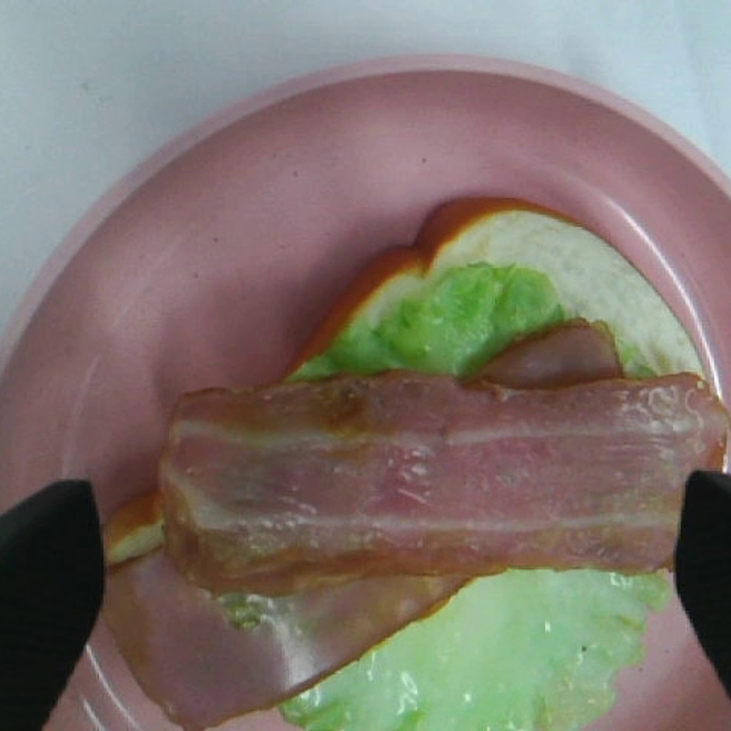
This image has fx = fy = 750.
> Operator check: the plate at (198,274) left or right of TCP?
Left
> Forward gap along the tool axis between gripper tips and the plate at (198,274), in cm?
Roughly 6.2 cm
